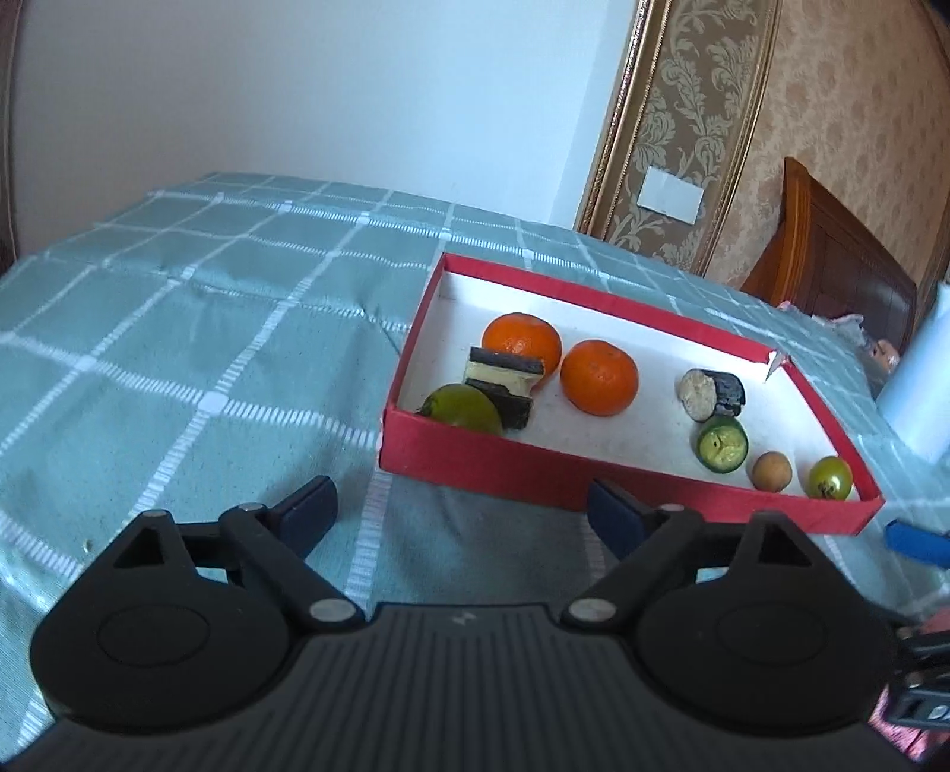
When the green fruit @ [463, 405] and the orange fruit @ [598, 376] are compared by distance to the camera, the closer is the green fruit.
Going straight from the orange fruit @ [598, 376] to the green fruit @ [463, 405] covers 89 millimetres.
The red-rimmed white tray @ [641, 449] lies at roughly 226 millimetres from the camera.
